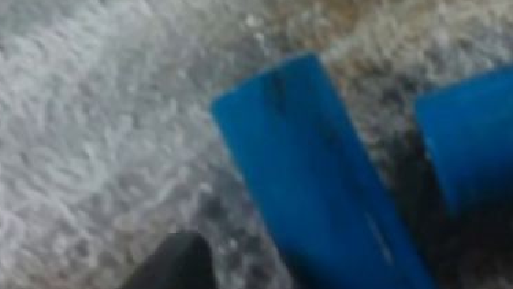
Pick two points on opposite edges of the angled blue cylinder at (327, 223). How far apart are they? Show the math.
Physical size ≈ 1.8 cm
Opposite edges: (278, 248), (388, 193)
Size in the image = √((388 - 278)² + (248 - 193)²) = 123 px
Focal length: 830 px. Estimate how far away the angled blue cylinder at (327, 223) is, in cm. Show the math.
Depth = focal length · physical size / size in the image = 830 · 1.8 / 123 = 12.1 cm
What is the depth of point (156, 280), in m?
0.089
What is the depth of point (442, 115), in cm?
11.9
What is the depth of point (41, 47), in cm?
13.3
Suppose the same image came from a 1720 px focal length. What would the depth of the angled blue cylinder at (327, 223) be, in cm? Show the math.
Depth = focal length · physical size / size in the image = 1720 · 1.8 / 123 = 25.2 cm
